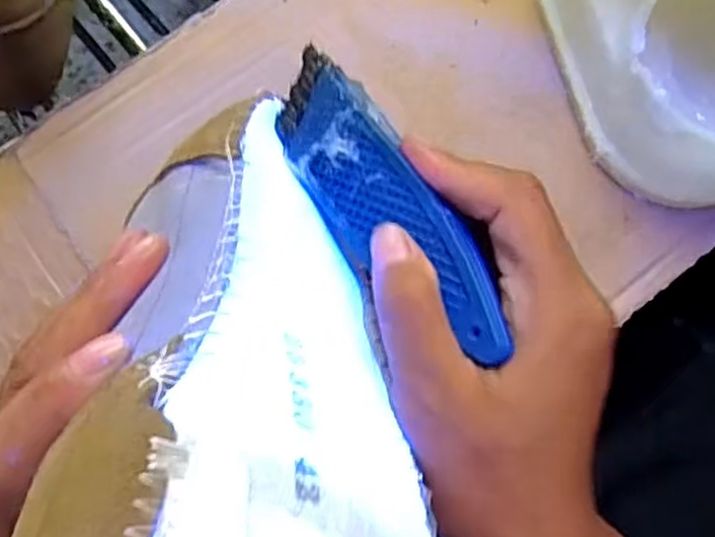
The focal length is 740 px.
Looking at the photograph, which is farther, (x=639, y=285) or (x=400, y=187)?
(x=639, y=285)

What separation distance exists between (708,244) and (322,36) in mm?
211

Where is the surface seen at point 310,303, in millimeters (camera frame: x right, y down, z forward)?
(-14, 10, 221)

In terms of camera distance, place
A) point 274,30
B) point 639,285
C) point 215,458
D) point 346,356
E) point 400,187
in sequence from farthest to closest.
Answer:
point 274,30 > point 639,285 > point 400,187 > point 346,356 > point 215,458

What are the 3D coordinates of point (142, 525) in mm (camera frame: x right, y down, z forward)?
(-40, 48, 138)

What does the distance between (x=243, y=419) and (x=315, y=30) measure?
257mm

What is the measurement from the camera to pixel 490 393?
0.686ft

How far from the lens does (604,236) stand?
344mm

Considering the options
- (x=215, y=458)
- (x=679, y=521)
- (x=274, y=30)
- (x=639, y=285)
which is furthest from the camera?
(x=679, y=521)

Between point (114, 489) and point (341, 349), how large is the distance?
9.0 cm

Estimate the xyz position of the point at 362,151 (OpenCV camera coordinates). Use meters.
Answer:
(0.002, -0.040, 0.253)

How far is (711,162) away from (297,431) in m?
0.243

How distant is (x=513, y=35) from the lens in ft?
1.218

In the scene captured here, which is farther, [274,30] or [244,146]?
[274,30]

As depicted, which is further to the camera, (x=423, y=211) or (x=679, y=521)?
(x=679, y=521)

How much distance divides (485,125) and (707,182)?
0.103 meters

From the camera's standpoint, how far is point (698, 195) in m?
0.336

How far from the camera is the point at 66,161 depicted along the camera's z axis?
1.169ft

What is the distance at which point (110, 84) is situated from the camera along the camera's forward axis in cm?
36.5

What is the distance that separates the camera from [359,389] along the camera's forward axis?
21.1cm

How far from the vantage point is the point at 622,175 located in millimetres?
343

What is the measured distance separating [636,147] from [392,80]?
0.120 meters

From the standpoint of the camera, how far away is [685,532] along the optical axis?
0.427 metres
